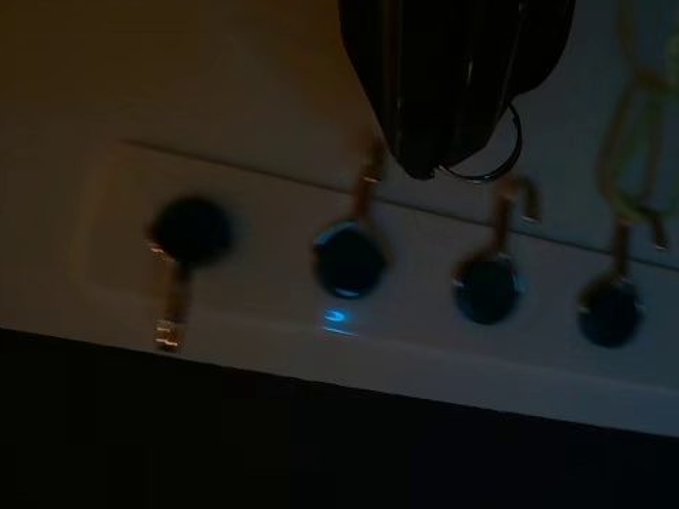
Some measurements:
The image puts pixel (389, 283) at a depth of 0.182 m.
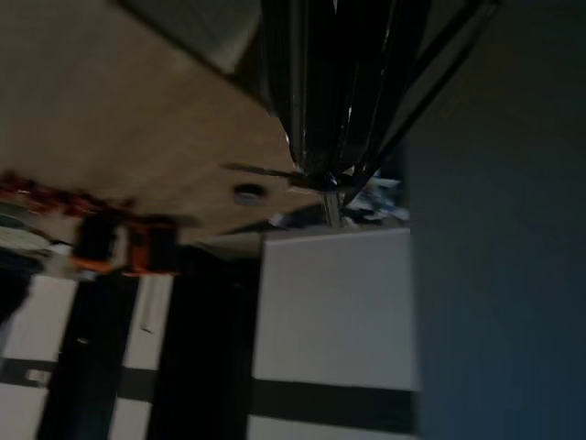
The image puts pixel (130, 77) at a depth of 0.298 m.
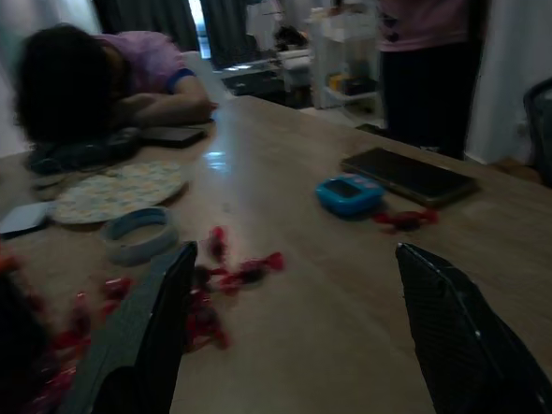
The image puts the phone at pixel (410, 173) at a depth of 0.434 m.
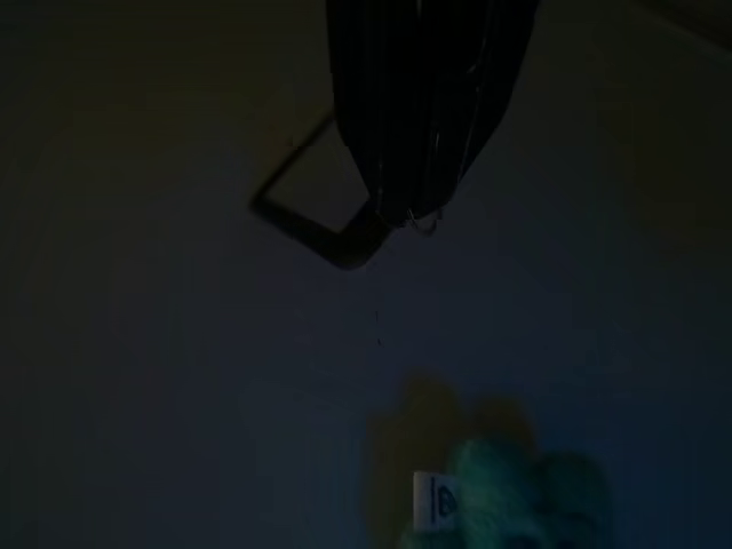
The image puts pixel (381, 162) at a depth of 0.083 m.
